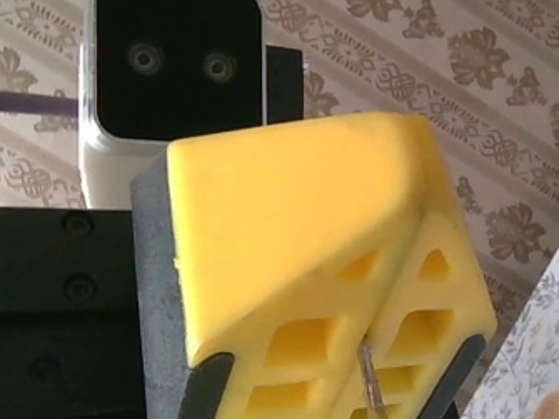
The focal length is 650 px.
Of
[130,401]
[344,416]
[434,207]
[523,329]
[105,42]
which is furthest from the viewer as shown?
[523,329]

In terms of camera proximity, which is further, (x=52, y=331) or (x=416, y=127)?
(x=52, y=331)

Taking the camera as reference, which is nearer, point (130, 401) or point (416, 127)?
point (416, 127)

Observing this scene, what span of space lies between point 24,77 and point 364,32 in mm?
349

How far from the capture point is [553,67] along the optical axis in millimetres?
693

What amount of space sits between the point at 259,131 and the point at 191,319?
2.7 cm

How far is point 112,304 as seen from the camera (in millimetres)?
140

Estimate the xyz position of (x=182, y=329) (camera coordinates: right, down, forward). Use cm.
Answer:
(-1.3, 1.6, 8.9)

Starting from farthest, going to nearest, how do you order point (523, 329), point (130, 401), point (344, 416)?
1. point (523, 329)
2. point (130, 401)
3. point (344, 416)

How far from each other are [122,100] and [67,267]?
44 mm

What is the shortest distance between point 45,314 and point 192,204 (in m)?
0.059

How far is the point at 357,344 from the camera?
0.303ft

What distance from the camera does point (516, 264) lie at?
2.295 feet

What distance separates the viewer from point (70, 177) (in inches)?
27.72

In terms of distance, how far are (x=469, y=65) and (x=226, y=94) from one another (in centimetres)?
58.2

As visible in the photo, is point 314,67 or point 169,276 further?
point 314,67

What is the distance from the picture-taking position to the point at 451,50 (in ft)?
2.280

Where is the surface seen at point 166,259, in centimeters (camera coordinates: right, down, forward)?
(-1.6, 0.7, 9.9)

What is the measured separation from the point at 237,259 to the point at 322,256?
0.039ft

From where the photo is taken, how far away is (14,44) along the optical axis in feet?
2.301

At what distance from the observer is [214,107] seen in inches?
6.71

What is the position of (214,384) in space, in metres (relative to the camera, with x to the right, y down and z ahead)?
(-0.009, 0.024, 0.089)

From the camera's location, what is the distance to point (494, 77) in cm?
69.5
